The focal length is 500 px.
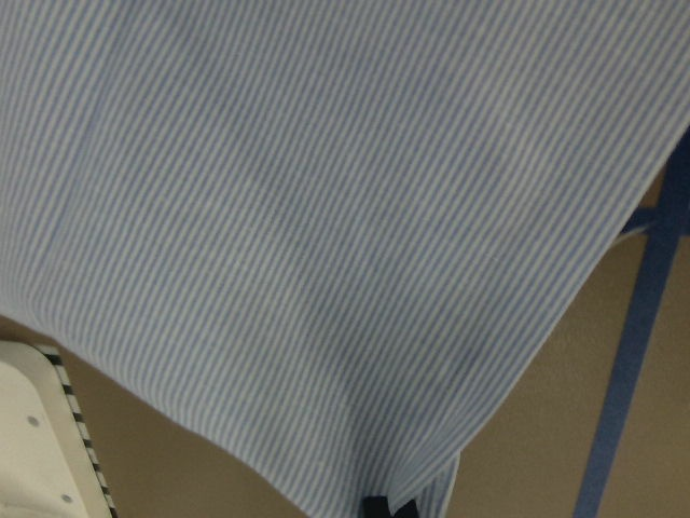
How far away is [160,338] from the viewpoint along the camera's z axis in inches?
7.69

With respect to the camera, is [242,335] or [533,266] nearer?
[533,266]

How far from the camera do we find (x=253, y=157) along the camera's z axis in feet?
0.573

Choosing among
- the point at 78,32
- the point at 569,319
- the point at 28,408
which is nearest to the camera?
the point at 78,32

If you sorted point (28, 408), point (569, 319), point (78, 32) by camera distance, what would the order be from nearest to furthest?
1. point (78, 32)
2. point (569, 319)
3. point (28, 408)

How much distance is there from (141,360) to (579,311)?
17.1 cm

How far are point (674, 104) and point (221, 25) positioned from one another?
5.75 inches

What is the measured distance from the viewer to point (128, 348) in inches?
7.76

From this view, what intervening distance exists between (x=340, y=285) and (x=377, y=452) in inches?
2.54

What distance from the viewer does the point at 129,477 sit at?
28.3cm

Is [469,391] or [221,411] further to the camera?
[221,411]

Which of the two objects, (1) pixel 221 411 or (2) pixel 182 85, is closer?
(2) pixel 182 85

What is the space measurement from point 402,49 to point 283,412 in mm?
141

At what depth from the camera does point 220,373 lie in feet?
0.652

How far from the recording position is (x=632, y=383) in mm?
197

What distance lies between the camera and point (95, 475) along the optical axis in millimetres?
288

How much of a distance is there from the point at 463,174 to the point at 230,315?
0.100m

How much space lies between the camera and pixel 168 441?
0.863 feet

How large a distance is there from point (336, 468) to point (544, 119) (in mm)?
146

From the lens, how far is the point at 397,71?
16.3cm

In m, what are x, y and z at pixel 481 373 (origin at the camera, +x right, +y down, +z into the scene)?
(0.047, 0.041, 0.175)

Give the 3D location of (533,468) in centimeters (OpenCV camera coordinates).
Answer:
(8.4, 9.6, 22.5)

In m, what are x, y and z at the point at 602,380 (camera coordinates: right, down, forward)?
(0.102, 0.049, 0.199)
